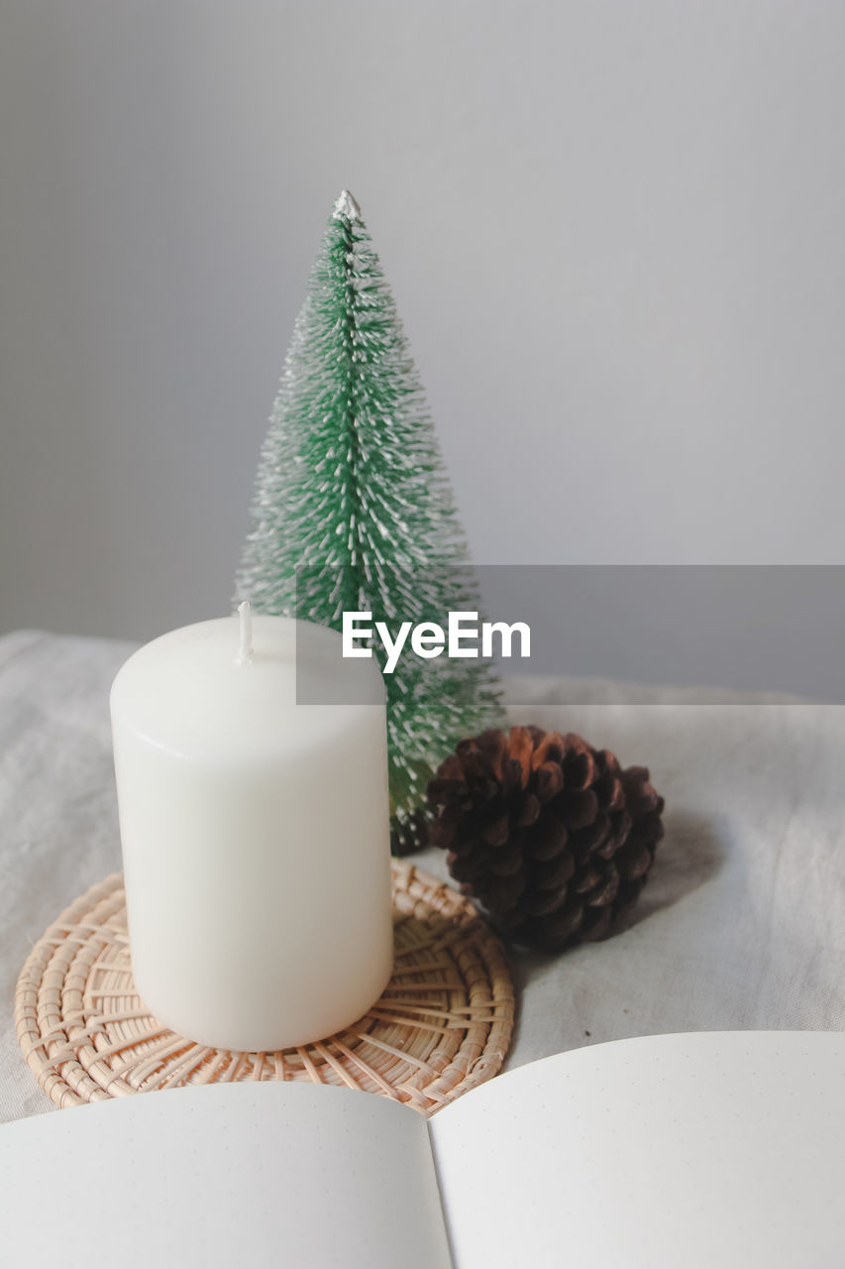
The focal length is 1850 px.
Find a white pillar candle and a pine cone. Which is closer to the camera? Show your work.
White pillar candle: at (253, 833), depth ≈ 44.7 cm
Pine cone: at (545, 832), depth ≈ 51.1 cm
Comparison: 44.7 < 51.1
Answer: white pillar candle
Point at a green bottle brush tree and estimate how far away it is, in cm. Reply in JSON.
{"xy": [369, 511], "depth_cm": 52.4}
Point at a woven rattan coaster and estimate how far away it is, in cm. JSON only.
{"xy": [369, 1055], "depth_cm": 47.3}
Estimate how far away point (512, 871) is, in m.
0.508
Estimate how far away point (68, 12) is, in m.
0.786
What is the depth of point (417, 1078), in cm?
46.2
